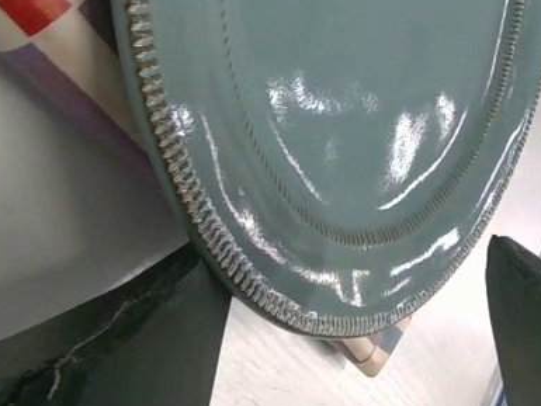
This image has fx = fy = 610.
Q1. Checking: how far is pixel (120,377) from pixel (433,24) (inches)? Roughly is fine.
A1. 6

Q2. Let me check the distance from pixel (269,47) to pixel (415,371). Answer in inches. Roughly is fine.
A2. 9

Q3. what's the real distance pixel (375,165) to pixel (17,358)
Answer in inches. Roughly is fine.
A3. 5

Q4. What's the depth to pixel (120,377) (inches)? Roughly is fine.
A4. 3

